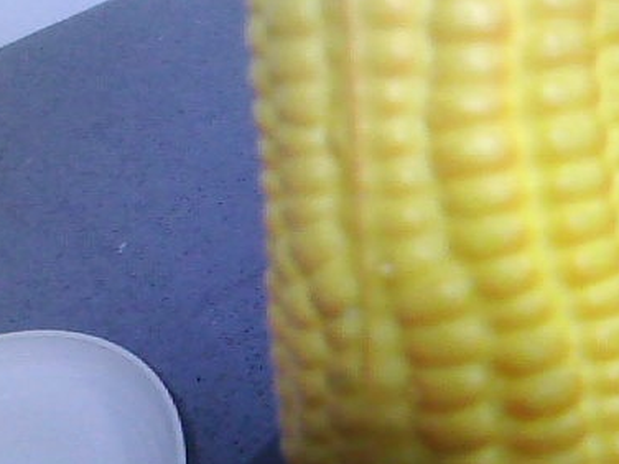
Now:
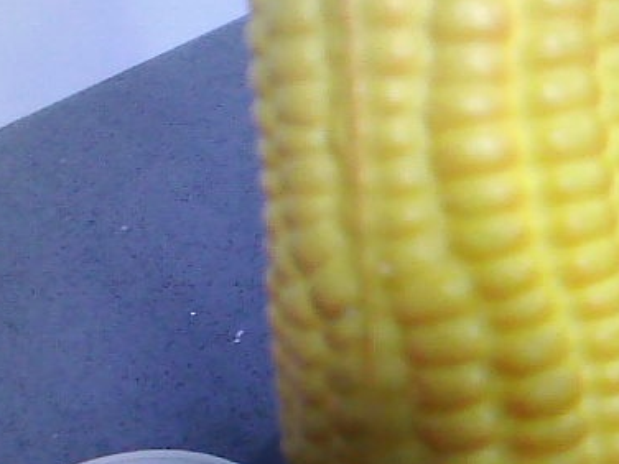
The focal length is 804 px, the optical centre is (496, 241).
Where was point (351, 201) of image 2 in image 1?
moved
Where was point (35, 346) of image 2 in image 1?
out of view
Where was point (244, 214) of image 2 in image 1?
[155, 159]
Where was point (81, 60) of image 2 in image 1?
[14, 25]
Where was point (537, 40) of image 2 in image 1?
moved
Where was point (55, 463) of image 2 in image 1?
out of view
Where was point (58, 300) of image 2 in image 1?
out of view
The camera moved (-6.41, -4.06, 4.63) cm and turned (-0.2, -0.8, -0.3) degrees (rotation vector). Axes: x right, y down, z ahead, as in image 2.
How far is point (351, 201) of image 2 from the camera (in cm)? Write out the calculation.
Same point in image 1: it moved, so can't triangulate
Depth ≈ 8.4 cm
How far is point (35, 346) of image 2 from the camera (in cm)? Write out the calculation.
Same point in image 1: out of view, so can't triangulate
Depth ≈ 44.1 cm
